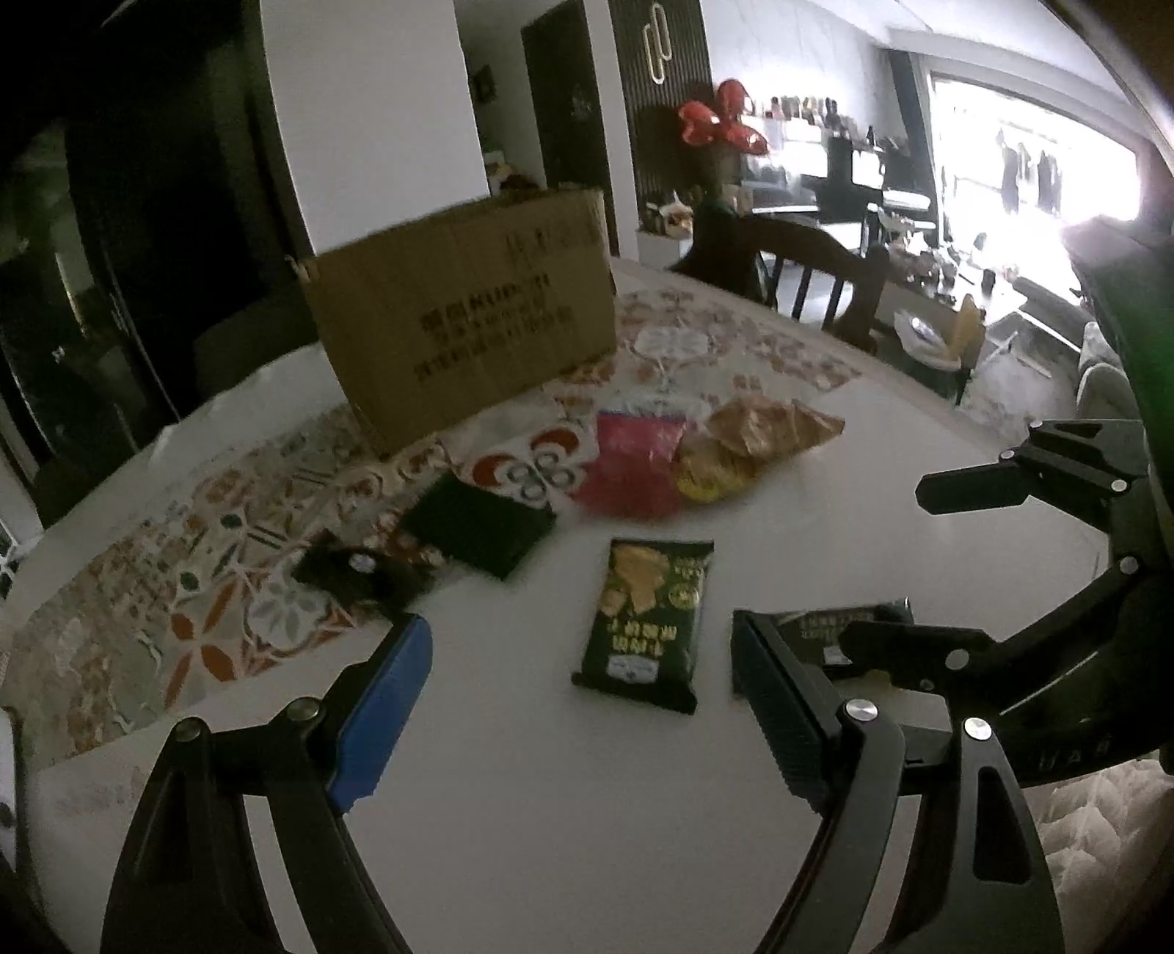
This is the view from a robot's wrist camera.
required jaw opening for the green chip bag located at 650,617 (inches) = 1.8
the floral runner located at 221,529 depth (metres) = 0.295
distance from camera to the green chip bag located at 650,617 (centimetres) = 18.9
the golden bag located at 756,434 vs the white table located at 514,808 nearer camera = white table
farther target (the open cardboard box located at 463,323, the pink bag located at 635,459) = open cardboard box
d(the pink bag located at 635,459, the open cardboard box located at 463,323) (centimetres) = 15.9
